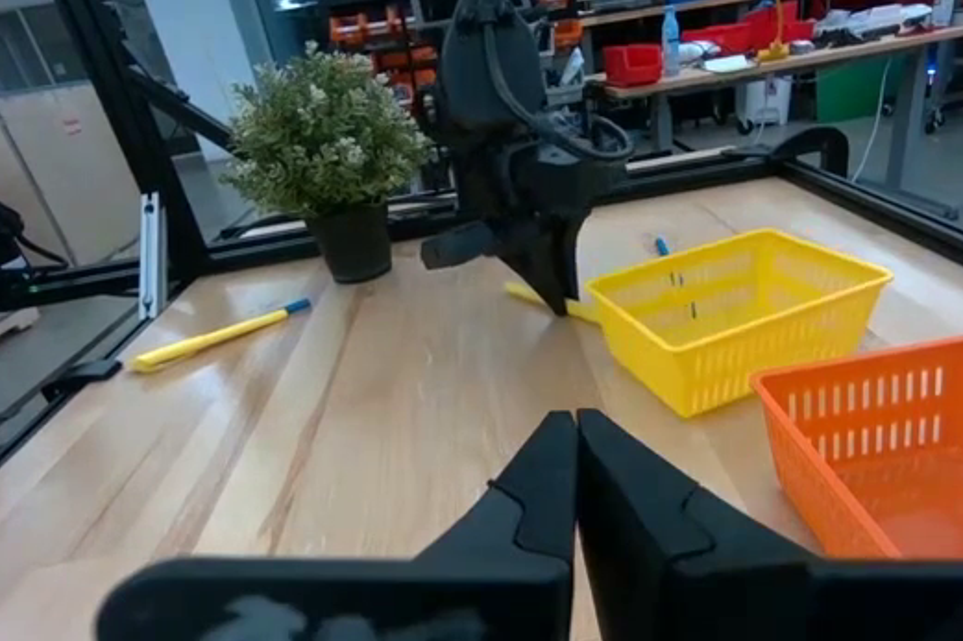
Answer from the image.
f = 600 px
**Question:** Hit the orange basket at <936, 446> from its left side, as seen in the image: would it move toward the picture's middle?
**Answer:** no

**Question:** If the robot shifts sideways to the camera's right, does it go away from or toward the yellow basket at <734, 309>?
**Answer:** toward

